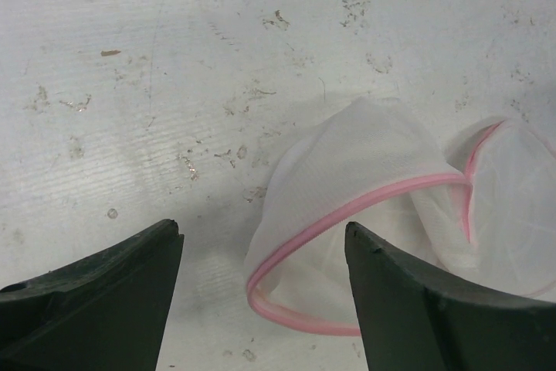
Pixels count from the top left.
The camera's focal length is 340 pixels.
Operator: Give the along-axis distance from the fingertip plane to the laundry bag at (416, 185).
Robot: 2.4 cm
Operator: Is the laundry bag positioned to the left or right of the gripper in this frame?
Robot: Right
